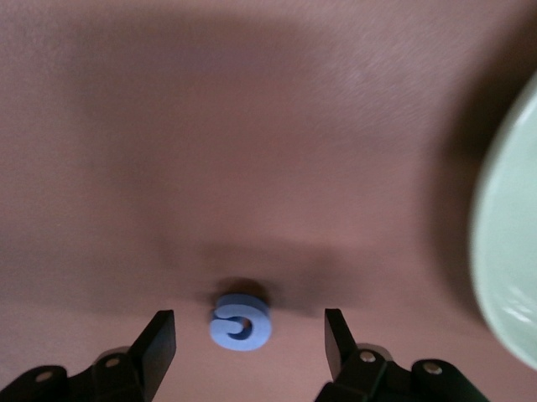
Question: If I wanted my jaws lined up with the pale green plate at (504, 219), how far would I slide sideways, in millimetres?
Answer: Right by 108 mm.

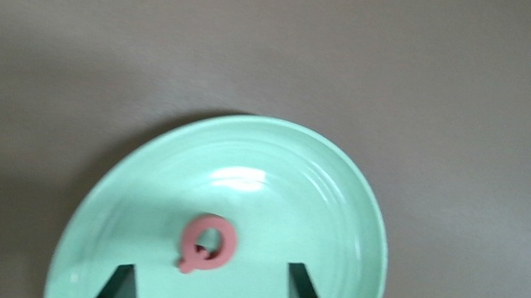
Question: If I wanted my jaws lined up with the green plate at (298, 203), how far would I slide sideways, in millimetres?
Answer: Right by 51 mm.

